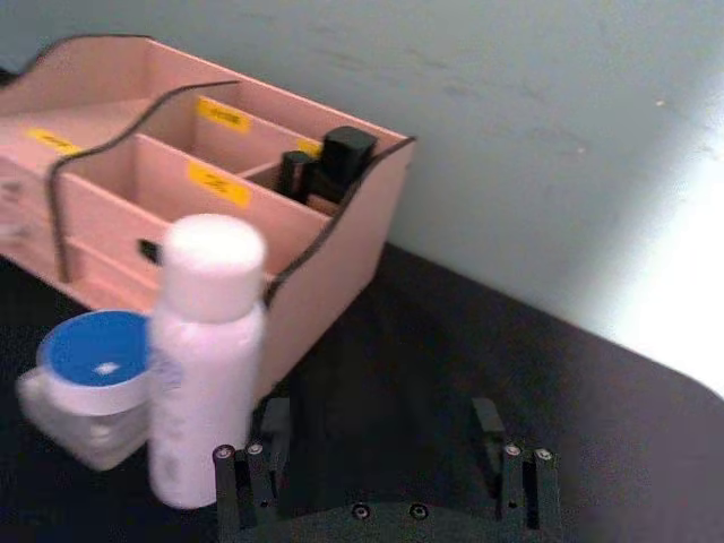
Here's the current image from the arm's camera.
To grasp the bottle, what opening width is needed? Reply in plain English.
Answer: Something like 41 mm.
